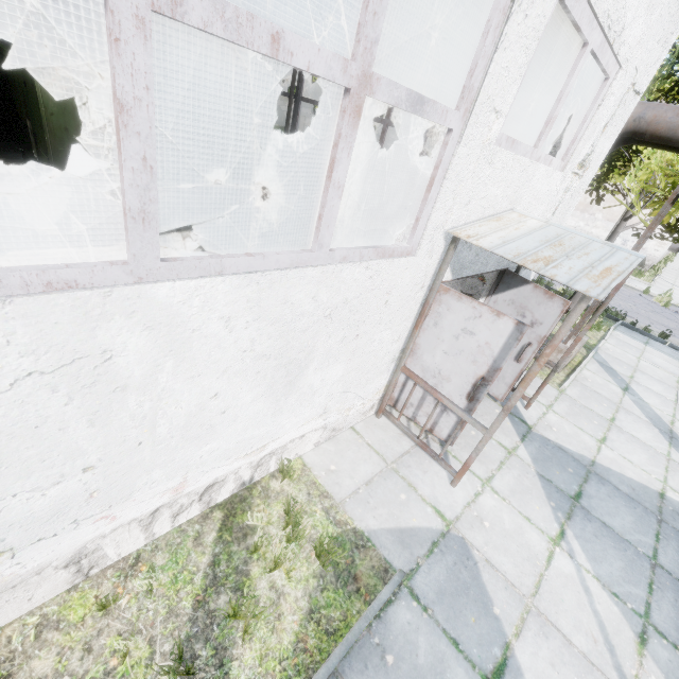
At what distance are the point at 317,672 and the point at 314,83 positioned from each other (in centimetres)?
2631

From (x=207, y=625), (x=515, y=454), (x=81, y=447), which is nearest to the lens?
(x=81, y=447)

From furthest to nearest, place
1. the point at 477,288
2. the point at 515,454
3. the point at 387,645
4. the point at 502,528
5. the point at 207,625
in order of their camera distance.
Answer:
the point at 477,288, the point at 515,454, the point at 502,528, the point at 387,645, the point at 207,625

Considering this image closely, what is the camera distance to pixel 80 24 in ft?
43.1

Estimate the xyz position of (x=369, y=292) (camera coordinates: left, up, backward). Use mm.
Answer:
(-305, 476, -3426)

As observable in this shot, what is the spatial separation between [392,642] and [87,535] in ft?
8.97

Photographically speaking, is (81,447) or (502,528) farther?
(502,528)

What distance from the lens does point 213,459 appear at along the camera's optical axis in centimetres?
320

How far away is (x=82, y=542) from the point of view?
8.62 ft

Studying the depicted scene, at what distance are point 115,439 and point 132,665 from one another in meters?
1.78

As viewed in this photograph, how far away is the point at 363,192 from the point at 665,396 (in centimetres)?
966

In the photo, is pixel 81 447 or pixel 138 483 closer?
pixel 81 447

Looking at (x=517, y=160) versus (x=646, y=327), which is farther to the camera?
(x=646, y=327)

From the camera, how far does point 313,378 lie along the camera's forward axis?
3.60 m

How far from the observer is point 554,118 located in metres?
4.14

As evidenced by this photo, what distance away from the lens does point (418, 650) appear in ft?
9.98

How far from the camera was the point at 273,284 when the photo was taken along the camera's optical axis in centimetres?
250

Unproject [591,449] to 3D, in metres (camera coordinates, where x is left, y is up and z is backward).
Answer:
(-4.51, -1.96, -6.07)

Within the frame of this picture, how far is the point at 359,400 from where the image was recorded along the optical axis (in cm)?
475

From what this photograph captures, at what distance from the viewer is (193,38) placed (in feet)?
48.4

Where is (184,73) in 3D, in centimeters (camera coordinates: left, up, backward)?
(727, 1243, -1588)

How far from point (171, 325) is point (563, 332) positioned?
3.42m

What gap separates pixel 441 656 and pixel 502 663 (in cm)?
59
